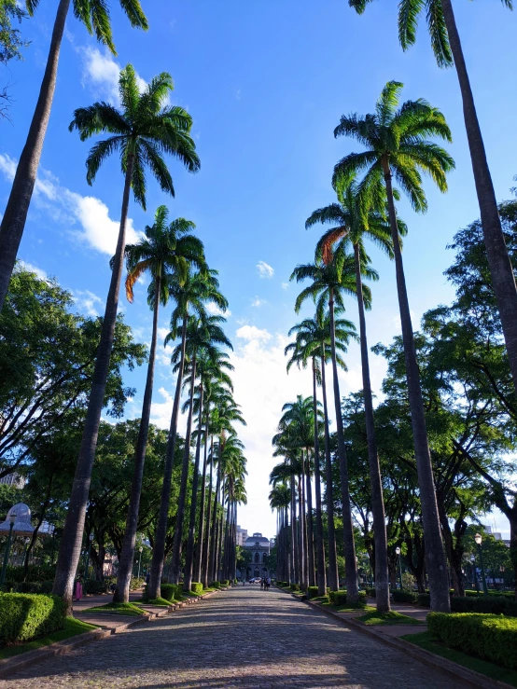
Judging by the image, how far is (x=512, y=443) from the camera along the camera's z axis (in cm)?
2388

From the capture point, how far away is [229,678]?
7.49 m

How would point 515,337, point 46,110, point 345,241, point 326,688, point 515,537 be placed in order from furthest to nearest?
point 345,241 → point 515,537 → point 46,110 → point 515,337 → point 326,688

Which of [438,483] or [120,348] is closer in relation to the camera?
[120,348]

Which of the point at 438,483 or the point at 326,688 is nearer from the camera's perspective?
the point at 326,688

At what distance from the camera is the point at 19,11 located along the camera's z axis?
434 inches

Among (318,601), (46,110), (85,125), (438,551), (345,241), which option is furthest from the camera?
(318,601)

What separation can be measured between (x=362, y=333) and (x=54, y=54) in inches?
606

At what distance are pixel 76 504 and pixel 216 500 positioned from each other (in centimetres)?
4131

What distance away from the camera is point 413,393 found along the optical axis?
48.9ft

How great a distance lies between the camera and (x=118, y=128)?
59.3 feet

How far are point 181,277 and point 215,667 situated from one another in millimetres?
17728

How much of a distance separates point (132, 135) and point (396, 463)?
81.2 ft

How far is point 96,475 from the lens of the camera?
25.9 meters

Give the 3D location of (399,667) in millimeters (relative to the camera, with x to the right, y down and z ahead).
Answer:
(2640, 6030, 9023)

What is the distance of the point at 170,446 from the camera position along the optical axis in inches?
973

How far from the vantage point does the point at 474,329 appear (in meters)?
17.8

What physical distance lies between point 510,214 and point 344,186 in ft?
21.1

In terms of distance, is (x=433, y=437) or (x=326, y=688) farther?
(x=433, y=437)

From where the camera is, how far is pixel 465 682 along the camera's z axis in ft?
25.1

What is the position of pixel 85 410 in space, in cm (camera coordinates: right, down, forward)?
(-787, 301, 2195)

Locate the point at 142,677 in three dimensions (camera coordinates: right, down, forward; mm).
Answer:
(-1789, 5131, 7441)

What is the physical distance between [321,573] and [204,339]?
17.8 metres
